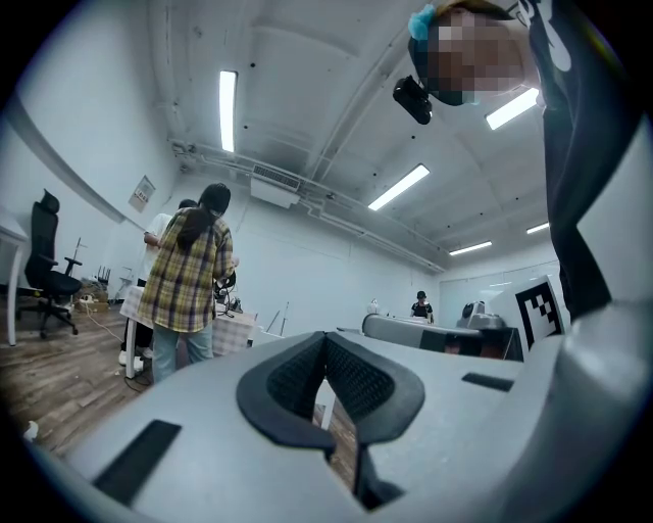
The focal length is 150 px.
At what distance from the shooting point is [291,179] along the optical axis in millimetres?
2522

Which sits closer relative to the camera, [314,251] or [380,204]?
[380,204]

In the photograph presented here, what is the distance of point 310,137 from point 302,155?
428 millimetres

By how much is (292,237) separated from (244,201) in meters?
1.293

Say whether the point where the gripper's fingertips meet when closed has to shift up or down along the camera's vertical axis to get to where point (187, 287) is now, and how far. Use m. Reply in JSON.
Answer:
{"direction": "down", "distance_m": 0.101}

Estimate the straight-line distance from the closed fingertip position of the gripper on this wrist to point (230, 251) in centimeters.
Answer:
88.7

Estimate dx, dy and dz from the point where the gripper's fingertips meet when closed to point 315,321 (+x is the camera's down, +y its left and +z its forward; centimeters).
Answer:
(129.6, 17.6, 295.5)

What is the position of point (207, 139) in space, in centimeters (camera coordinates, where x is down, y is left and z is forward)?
(-215.3, 212.8, 199.6)

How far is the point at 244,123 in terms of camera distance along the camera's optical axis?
185.8cm

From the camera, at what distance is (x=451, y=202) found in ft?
9.640

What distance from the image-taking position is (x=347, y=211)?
369.7 centimetres

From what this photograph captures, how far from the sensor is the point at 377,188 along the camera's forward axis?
3.164 meters

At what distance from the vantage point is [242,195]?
9.684 ft

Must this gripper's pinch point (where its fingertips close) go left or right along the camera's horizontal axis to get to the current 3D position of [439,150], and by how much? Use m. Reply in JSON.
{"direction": "right", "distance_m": 1.965}

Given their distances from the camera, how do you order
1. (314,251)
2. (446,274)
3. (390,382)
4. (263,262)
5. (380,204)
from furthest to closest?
(446,274)
(314,251)
(263,262)
(380,204)
(390,382)

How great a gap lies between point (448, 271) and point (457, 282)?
555 millimetres

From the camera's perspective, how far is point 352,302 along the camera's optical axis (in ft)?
11.382

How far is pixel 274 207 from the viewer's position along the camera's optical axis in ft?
10.496

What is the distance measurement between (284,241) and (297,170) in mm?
1503

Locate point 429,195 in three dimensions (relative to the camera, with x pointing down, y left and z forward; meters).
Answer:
(-1.392, -2.392, 2.967)

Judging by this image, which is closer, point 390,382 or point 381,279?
point 390,382

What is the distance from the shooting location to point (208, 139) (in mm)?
2001

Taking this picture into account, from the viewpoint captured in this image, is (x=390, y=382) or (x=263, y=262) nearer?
(x=390, y=382)

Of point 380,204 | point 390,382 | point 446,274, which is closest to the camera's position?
point 390,382

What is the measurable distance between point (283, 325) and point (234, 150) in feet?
9.607

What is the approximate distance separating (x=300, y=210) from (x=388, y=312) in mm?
3395

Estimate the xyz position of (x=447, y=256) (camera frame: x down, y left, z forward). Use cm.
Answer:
(0.6, -452.9, 475.6)
